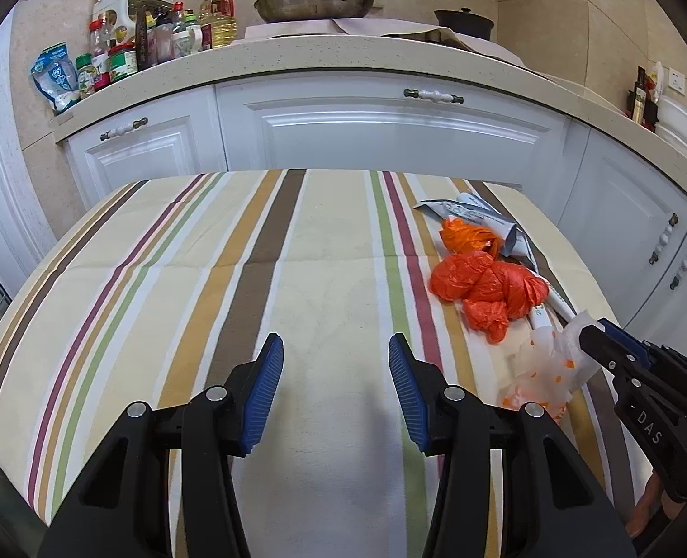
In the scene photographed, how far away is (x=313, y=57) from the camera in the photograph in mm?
340

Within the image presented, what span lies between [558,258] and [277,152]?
1.587 feet

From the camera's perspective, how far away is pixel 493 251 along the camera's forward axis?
0.220 meters

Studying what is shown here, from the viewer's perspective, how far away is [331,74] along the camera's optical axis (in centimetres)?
37.5

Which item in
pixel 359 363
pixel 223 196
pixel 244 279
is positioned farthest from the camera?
pixel 223 196

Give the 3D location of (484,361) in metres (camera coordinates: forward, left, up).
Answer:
(0.173, -0.099, -0.058)

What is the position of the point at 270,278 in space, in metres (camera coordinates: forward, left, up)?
(0.231, 0.062, 0.000)

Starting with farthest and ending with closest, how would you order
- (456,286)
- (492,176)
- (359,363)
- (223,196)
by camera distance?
1. (492,176)
2. (223,196)
3. (456,286)
4. (359,363)

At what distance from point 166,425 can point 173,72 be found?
51.8 centimetres

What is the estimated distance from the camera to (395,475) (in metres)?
0.123

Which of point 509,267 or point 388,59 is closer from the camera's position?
point 509,267

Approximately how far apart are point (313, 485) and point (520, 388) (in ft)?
0.428

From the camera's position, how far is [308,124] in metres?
0.441

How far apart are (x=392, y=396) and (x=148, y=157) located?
0.573m

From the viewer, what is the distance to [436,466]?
12.5cm

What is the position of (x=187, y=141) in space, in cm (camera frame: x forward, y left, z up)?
(41.3, 28.8, 25.4)

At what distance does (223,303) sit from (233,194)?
202 mm

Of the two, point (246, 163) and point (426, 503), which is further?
point (246, 163)

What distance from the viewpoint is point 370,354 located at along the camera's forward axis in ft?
0.594

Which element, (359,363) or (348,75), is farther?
(348,75)

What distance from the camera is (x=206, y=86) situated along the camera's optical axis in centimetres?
35.0

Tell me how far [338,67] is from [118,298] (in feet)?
1.487

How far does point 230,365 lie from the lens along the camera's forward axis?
171 millimetres
